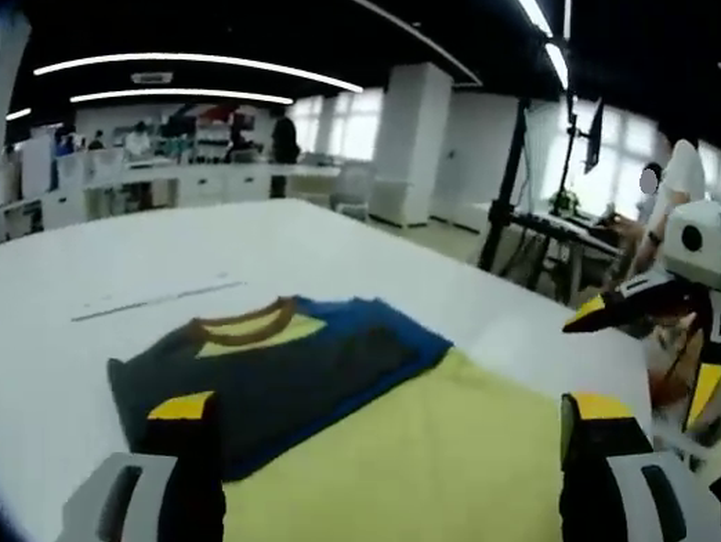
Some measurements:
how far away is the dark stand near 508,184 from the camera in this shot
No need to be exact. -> 0.70 meters
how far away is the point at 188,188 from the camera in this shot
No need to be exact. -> 1.87 meters
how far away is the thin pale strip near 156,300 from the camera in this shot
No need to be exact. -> 0.33 meters
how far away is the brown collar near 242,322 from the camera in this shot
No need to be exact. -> 0.32 meters
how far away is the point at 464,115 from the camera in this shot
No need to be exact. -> 4.37 meters
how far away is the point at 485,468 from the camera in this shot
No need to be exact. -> 0.17 meters
